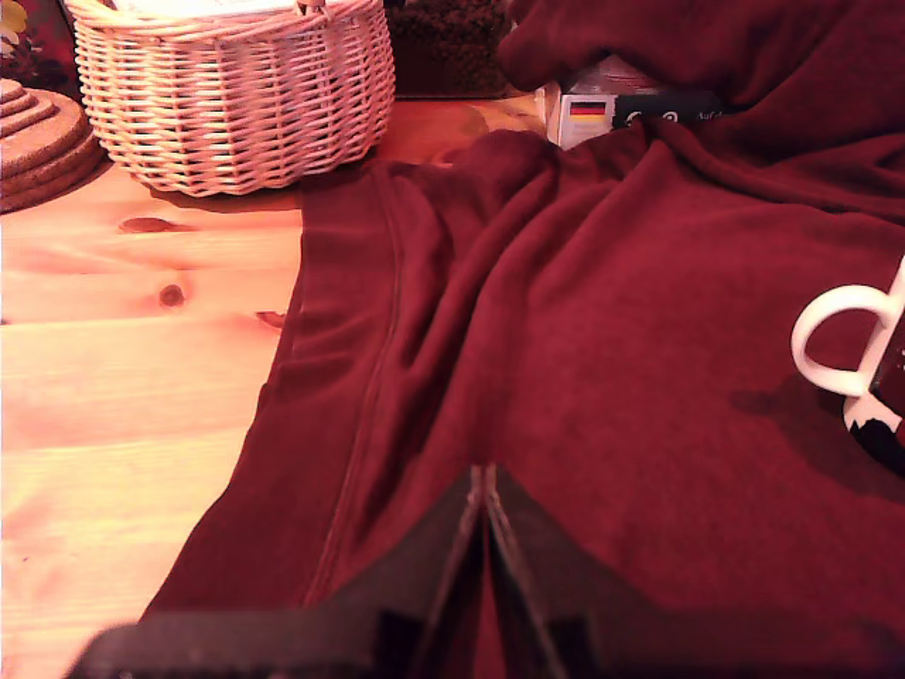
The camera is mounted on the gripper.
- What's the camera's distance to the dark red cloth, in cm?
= 32.4
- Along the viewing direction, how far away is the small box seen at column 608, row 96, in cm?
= 48.5
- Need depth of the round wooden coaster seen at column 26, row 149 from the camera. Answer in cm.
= 42.7
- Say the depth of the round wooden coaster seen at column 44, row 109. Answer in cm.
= 47.2
